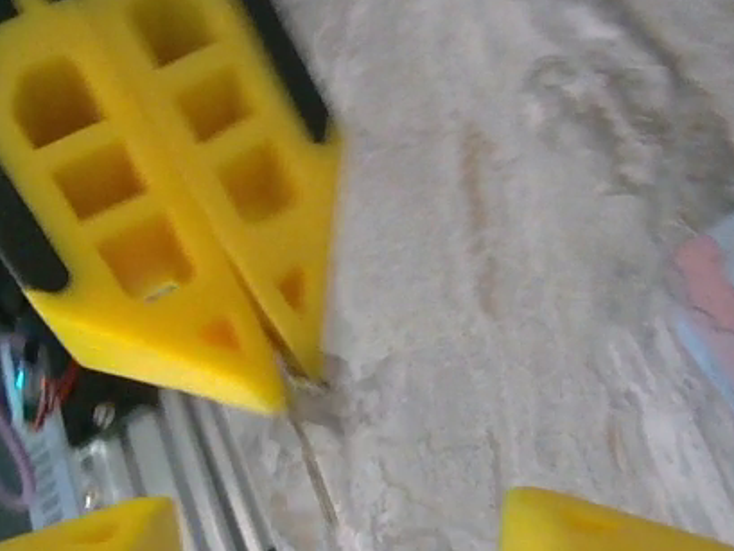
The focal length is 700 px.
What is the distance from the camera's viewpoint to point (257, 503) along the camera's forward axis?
395 millimetres

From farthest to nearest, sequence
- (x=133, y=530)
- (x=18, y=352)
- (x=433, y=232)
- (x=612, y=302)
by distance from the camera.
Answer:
(x=18, y=352) > (x=433, y=232) > (x=612, y=302) > (x=133, y=530)

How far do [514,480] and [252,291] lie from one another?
0.283 meters

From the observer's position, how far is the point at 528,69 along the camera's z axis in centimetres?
42.2

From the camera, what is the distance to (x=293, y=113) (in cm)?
10.0

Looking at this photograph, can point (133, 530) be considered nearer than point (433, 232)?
Yes

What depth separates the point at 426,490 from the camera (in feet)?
1.185

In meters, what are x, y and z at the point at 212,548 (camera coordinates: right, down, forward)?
(-0.088, 0.155, 0.397)

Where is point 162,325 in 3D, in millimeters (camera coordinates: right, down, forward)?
(-27, 7, 93)

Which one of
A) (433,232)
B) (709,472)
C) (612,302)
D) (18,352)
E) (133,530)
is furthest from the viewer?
(18,352)

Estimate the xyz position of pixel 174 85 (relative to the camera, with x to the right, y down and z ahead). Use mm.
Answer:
(-27, -26, 96)

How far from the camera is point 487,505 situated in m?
0.348

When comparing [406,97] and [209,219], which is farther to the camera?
[406,97]

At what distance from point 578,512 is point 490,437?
0.281 m

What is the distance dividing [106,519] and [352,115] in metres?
0.404

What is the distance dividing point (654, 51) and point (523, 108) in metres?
0.076

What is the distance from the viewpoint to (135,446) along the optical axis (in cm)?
44.4

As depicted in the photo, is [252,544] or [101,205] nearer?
[101,205]

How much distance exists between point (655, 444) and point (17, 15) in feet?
1.040

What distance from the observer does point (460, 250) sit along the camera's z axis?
1.311 feet

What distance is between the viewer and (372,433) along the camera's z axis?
383mm

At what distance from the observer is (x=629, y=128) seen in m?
0.385

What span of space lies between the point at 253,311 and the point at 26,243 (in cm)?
3.1
